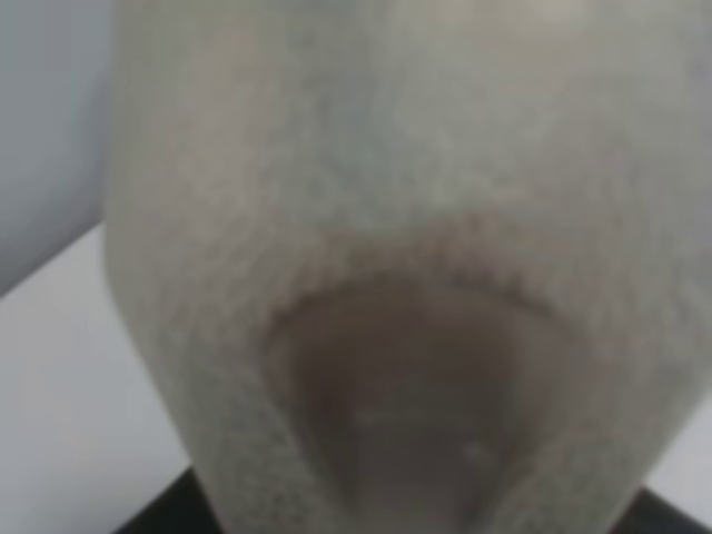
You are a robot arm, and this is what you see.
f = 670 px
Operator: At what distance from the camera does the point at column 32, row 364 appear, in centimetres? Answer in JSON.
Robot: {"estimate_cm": 30.2}
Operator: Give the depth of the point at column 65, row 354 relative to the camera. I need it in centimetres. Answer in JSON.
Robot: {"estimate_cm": 29.9}
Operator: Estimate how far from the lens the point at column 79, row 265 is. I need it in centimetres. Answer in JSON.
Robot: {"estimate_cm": 32.8}
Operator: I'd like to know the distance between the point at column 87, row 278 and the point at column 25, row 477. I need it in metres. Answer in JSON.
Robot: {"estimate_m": 0.093}
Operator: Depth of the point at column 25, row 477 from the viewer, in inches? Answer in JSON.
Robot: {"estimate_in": 10.6}
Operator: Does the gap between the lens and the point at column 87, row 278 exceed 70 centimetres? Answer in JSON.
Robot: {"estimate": false}
